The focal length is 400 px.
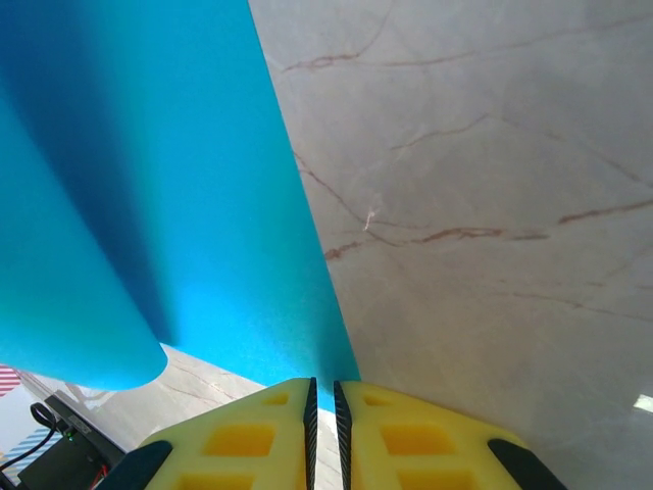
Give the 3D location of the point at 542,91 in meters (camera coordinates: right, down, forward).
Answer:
(0.022, -0.016, 0.040)

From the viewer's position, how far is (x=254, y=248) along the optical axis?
3.20 inches

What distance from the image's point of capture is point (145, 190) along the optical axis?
0.093 m

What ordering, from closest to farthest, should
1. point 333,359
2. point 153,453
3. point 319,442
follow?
point 153,453, point 333,359, point 319,442

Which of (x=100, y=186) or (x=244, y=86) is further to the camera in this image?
(x=100, y=186)

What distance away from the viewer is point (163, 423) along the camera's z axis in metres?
0.216

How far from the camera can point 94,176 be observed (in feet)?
0.342

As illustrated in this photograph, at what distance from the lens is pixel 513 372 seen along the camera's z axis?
0.199 feet

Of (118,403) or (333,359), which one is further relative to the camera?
(118,403)

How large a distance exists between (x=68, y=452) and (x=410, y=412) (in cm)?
47.3

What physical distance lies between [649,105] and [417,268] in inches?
1.32

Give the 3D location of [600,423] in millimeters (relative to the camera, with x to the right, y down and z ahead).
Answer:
(40, 25, 57)

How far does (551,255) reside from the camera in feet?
0.159

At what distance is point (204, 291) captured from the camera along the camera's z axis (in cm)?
10.3

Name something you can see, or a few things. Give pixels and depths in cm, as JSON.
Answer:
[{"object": "flat paper", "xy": [154, 184], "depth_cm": 8.9}]

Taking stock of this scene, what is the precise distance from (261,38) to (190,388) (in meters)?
0.138

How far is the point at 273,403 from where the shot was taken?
77mm
